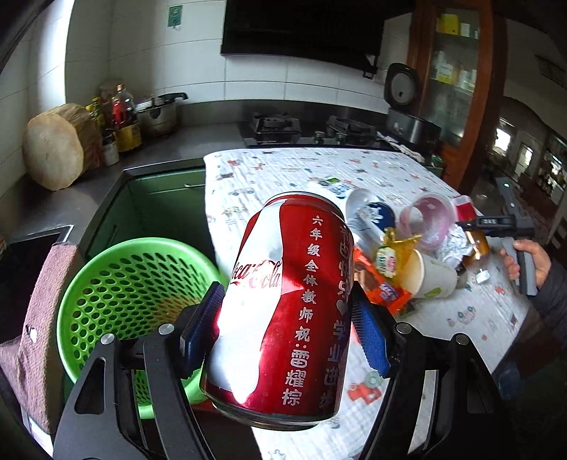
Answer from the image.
depth of the paper cup seen at column 429, row 276: 23.6 cm
depth of the spot at pixel column 250, row 196: 44.4 cm
depth of the grey kitchen counter seen at column 170, row 149: 69.9 cm
depth of the dented red Coca-Cola can seen at column 284, row 301: 7.8 cm
depth of the green perforated basket seen at column 135, row 283: 31.9 cm
depth of the gas stove seen at column 308, row 131: 95.3 cm
true distance the gas stove seen at column 308, row 131 to the dented red Coca-Cola can seen at column 284, row 301: 100.6 cm
